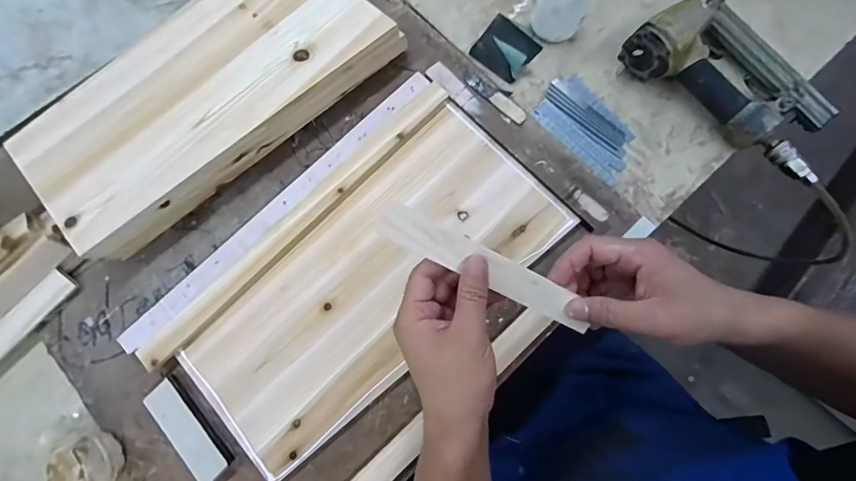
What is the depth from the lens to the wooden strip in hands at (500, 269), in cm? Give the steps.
Edges: (378, 215), (590, 325)
Physical span across the view ≈ 19.2 cm
Apparent span = √((590 − 378)² + (325 − 215)²) = 239 px
Focal length ≈ 400 px
Distance = focal length × physical span / apparent span = 400 × 19.2 / 239 = 32.1 cm
